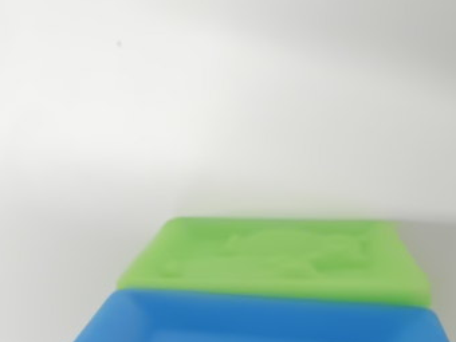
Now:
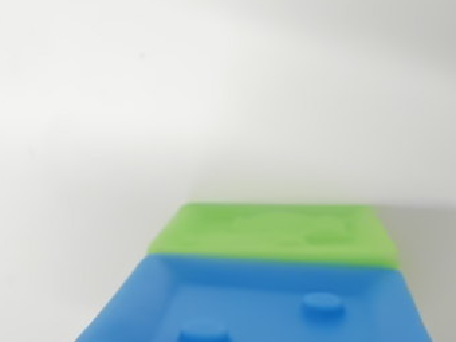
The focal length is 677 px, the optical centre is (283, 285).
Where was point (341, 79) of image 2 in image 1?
[356, 72]
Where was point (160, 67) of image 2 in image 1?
[141, 56]
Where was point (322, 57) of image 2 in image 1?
[334, 44]
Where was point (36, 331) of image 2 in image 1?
out of view
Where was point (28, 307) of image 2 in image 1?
out of view
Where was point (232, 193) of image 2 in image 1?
[227, 206]
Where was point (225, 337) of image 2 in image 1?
out of view
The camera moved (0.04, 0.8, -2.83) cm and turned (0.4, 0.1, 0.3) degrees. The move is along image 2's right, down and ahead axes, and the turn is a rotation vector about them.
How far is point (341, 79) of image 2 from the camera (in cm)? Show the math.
Match in image 1: (356, 72)
Lens distortion: small
Without the rotation = (356, 72) rotated by (-0.4, -0.1, -0.3) degrees = (354, 77)
Parallax in x = 354 - 341 = 13 px
Pixels from centre = 354 - 283 = 71 px
Depth = (focal length * move right - pixels from centre * move ahead) / parallax = (677 * 0.04 - 71 * (-2.83)) / 13 = (27.08 - (-200.93)) / 13 = 228.01 / 13 = 17.5 cm
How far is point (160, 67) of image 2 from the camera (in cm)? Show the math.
Match in image 1: (141, 56)
Lens distortion: small
Without the rotation = (141, 56) rotated by (-0.4, -0.1, -0.3) degrees = (139, 62)
Parallax in x = 139 - 160 = -21 px
Pixels from centre = 139 - 283 = -144 px
Depth = (focal length * move right - pixels from centre * move ahead) / parallax = (677 * 0.04 - (-144) * (-2.83)) / (-21) = (27.08 - 407.52) / (-21) = -380.44 / (-21) = 18.1 cm
